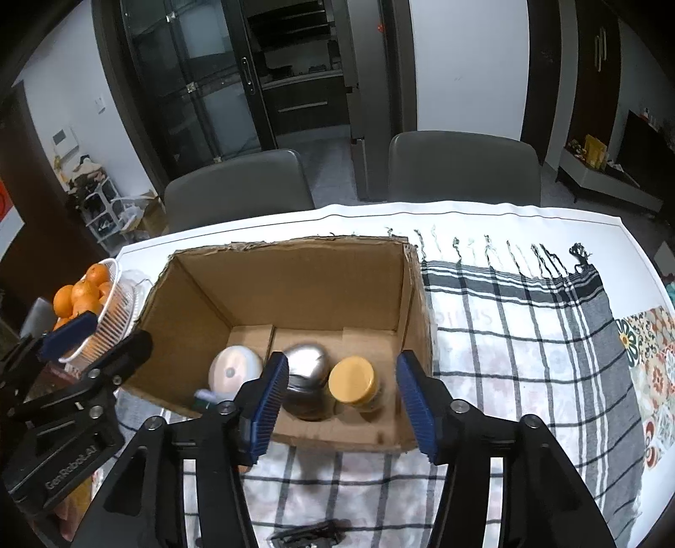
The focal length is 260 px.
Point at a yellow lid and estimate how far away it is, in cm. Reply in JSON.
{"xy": [352, 383], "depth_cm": 19.3}
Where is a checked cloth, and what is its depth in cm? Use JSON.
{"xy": [521, 345], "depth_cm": 26.7}
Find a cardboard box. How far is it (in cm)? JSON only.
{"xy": [350, 295], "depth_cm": 24.9}
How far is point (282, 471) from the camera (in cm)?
22.2
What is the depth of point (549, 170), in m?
1.829
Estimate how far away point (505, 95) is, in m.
0.787
